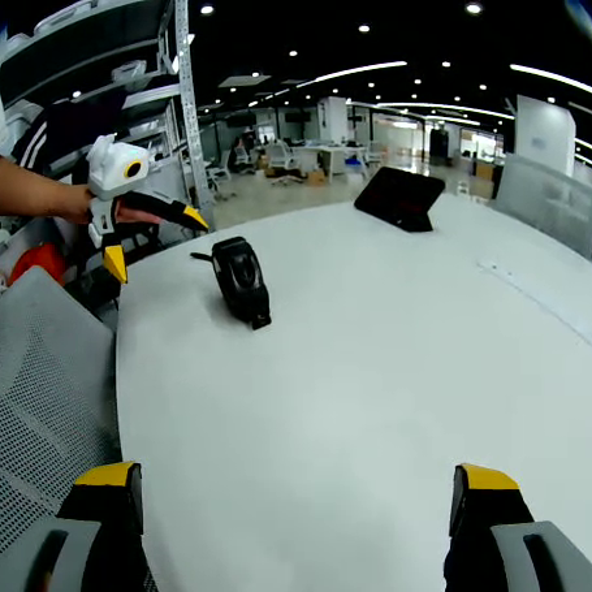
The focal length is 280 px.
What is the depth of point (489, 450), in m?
0.167
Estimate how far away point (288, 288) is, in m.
0.372
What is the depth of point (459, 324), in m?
0.281
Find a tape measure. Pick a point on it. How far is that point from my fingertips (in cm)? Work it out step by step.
Where the fingertips would meet: at (305, 455), depth ≈ 12.5 cm
Tape measure: at (241, 277), depth ≈ 30.4 cm
Ahead = object depth − fingertip depth = 30.4 − 12.5 = 17.9 cm
Right of the fingertips ≈ -6.8 cm
Down from the fingertips ≈ -12.1 cm
Straight-line distance = √(ahead² + right² + down²) = √(17.9² + (-6.8)² + (-12.1)²) = 22.7 cm
